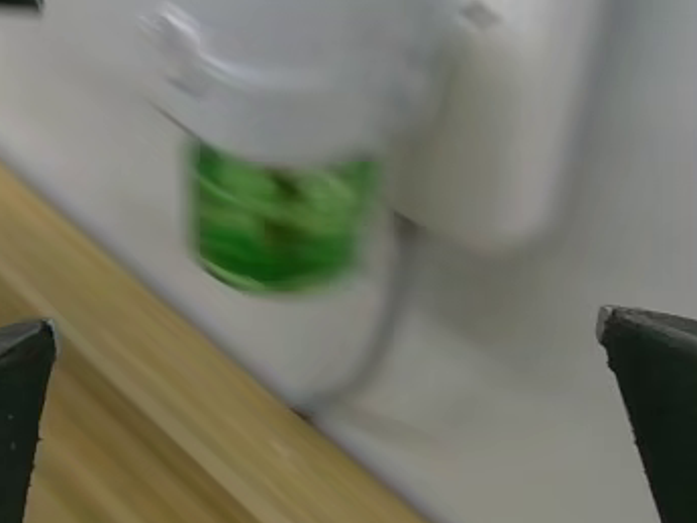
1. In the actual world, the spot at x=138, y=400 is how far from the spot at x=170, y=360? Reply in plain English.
Straight line: 3.2 centimetres.
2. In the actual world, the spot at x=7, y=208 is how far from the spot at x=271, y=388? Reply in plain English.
Straight line: 20.8 centimetres.
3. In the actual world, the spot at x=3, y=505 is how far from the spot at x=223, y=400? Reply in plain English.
Straight line: 33.4 centimetres.
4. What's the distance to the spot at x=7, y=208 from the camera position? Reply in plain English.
I'd say 48.9 centimetres.
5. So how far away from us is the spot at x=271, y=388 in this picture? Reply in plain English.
Its depth is about 44.1 centimetres.
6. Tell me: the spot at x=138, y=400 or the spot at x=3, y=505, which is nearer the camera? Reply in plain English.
That would be the spot at x=3, y=505.
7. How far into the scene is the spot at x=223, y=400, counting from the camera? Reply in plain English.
Roughly 40.8 centimetres from the viewpoint.
